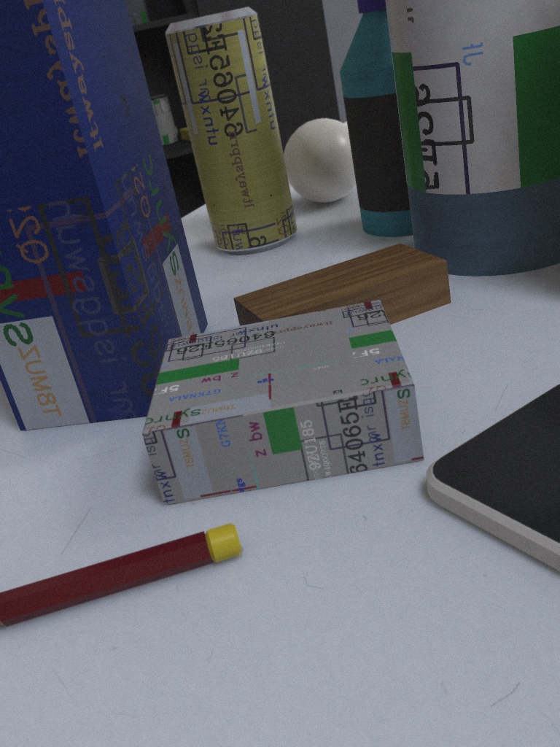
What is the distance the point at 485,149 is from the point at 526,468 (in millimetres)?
178

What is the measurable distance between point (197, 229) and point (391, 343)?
1.067 feet

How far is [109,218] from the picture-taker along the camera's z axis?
26.3cm

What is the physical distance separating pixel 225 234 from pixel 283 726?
0.343m

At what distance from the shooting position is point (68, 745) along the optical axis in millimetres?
165

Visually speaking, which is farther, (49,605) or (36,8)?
(36,8)

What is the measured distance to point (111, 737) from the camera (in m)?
0.165

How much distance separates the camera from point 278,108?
74.76 inches

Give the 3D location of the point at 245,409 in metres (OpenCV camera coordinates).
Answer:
(-0.010, 0.011, 0.227)

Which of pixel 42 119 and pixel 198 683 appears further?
pixel 42 119

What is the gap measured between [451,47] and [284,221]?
0.165 m

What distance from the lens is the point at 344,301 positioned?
1.044 feet

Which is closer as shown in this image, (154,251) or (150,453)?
(150,453)

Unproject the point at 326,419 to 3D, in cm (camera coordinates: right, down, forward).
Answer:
(1.4, 1.4, 22.7)

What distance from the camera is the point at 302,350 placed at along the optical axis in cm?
25.7

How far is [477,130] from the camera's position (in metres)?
0.330

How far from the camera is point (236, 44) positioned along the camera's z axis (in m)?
0.412
